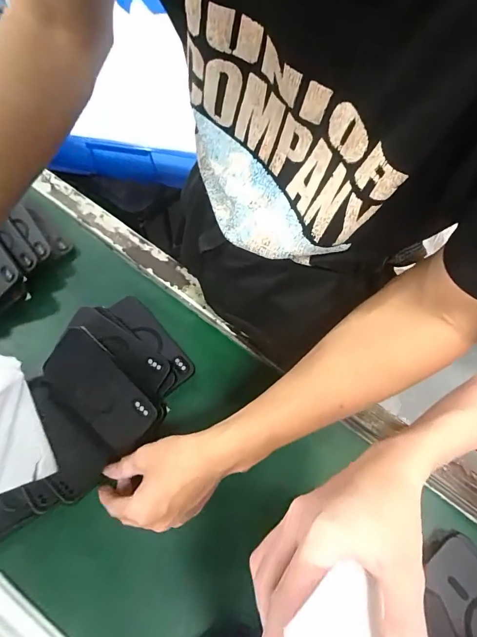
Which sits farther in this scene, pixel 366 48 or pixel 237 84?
pixel 237 84

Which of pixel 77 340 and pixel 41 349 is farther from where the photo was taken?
pixel 41 349

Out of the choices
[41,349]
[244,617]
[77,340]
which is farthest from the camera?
[41,349]

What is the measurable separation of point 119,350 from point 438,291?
1.092 ft

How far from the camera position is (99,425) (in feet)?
1.308

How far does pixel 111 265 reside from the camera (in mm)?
570

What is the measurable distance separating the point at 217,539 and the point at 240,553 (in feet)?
0.088

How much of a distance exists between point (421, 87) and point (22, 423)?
0.431 m

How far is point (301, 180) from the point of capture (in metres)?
0.253

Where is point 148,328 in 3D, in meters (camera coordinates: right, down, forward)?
(-0.118, 0.013, 0.478)

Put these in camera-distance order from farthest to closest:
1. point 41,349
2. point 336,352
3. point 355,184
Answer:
point 41,349, point 336,352, point 355,184

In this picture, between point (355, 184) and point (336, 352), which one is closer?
point (355, 184)

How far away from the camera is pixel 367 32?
165mm

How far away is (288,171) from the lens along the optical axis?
0.261 meters

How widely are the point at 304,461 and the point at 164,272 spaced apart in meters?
0.314

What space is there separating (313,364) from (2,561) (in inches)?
14.38

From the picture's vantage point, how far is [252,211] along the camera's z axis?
0.296 meters

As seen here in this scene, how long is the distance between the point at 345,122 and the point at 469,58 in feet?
0.250

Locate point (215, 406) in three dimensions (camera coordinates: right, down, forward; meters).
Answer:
(-0.029, 0.108, 0.453)

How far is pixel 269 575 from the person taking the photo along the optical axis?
22.8 centimetres

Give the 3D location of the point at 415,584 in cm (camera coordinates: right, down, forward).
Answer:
(10.2, 15.4, 21.2)

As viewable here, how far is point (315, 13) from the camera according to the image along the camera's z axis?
0.580 feet

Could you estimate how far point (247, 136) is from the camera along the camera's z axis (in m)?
0.270
